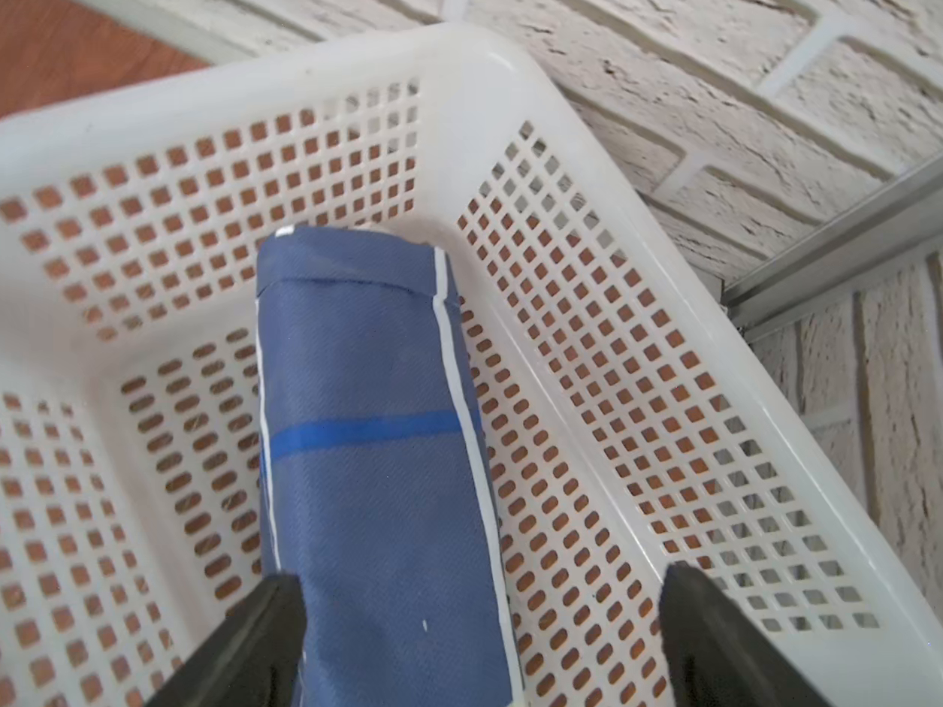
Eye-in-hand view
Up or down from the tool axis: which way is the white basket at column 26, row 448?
down

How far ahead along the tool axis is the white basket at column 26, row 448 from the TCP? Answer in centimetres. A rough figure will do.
8 cm

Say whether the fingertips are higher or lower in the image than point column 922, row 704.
higher

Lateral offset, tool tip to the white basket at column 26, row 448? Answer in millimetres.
170 mm left

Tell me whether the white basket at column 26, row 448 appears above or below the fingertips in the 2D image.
above

